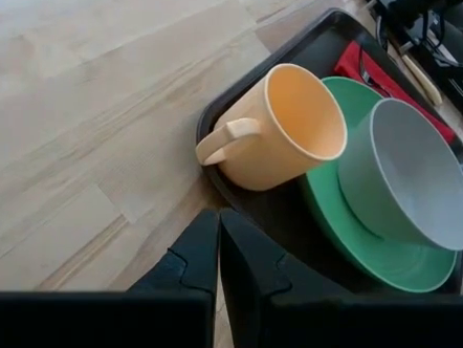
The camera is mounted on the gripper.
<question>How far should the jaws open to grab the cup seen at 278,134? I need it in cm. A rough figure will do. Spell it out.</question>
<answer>eight centimetres</answer>
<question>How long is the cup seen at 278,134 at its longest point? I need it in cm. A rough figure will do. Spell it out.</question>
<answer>twelve centimetres</answer>
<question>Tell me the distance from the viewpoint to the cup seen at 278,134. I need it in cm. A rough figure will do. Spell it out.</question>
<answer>twenty-five centimetres</answer>
